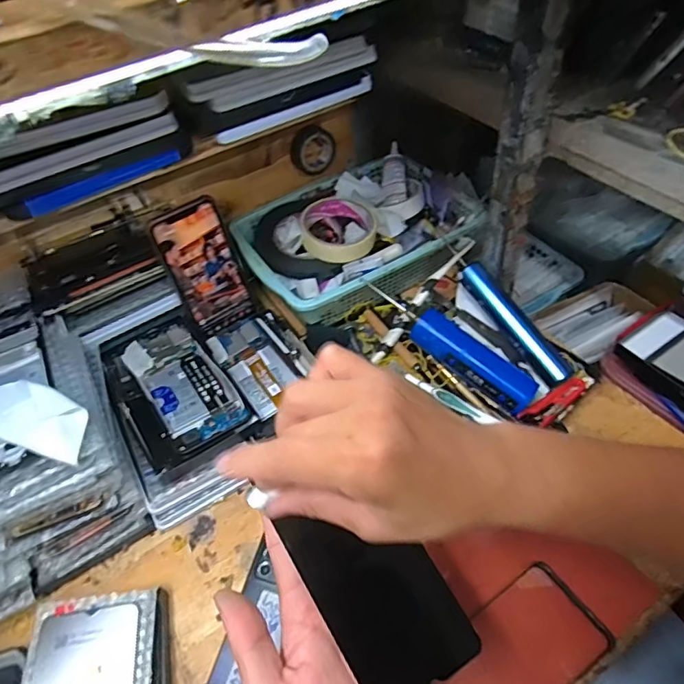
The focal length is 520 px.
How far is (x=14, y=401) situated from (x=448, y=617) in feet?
1.16

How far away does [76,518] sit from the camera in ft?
1.35

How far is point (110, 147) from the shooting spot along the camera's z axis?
44.1cm

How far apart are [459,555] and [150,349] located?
1.173 feet

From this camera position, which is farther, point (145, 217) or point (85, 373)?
point (145, 217)

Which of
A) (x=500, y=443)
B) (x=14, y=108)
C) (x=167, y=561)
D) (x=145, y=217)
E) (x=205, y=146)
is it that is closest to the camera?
(x=14, y=108)

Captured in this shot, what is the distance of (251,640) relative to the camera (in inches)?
10.99

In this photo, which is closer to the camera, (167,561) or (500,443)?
(500,443)

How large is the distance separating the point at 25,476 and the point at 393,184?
51.7 cm

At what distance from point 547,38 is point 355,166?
332 millimetres

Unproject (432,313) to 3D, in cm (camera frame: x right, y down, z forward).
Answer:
(9.2, -2.9, 52.3)

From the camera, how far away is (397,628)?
0.29 meters

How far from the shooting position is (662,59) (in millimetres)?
401

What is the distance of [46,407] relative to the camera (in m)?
0.40

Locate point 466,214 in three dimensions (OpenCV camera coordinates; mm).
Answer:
(151, -154, 626)

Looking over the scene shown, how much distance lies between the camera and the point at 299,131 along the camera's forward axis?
61.9 centimetres

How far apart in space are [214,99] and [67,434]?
12.37 inches

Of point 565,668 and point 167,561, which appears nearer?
point 565,668

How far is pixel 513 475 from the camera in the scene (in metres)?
0.27

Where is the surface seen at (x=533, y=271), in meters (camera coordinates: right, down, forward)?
(0.289, -0.106, 0.781)

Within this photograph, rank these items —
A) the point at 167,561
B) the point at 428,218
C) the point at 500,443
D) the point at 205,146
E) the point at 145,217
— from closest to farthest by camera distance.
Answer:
1. the point at 500,443
2. the point at 167,561
3. the point at 205,146
4. the point at 145,217
5. the point at 428,218

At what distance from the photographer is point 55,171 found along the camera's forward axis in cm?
43.6

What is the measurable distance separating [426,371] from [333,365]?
269mm
